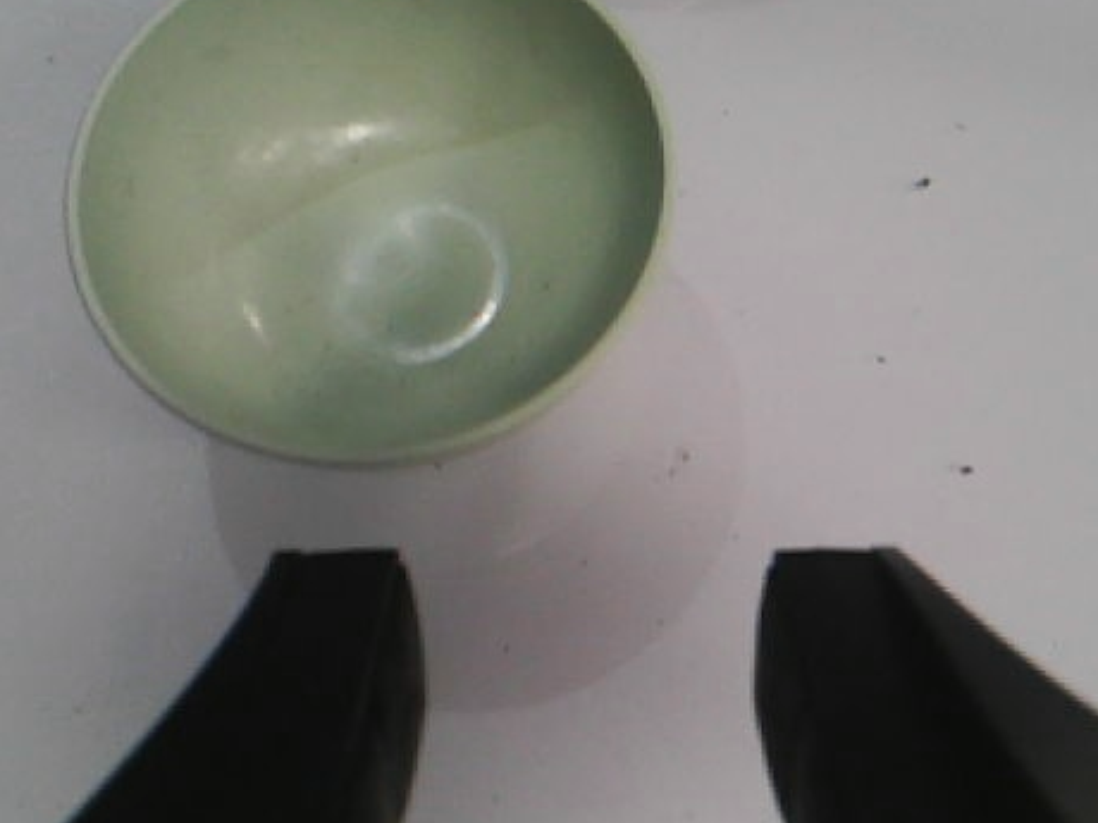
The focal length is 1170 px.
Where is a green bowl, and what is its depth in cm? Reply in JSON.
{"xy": [368, 182], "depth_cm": 33.2}
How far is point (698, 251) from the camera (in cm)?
32.1
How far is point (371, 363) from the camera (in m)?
0.308
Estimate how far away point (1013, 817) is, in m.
0.078
